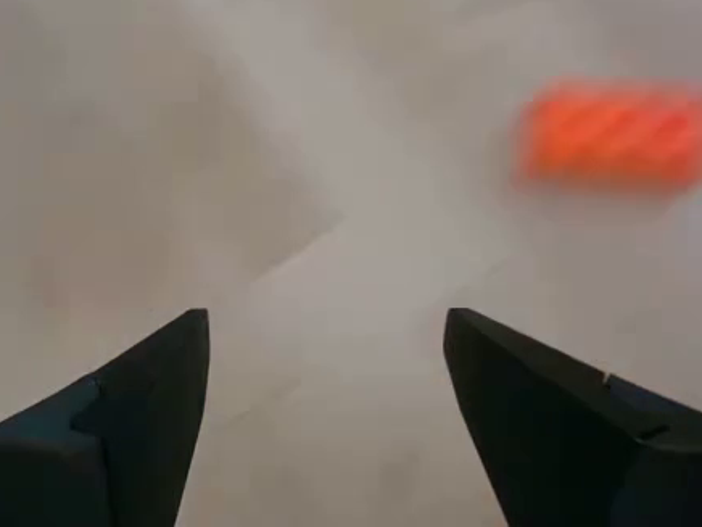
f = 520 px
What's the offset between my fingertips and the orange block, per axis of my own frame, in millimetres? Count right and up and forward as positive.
[115, 25, 99]
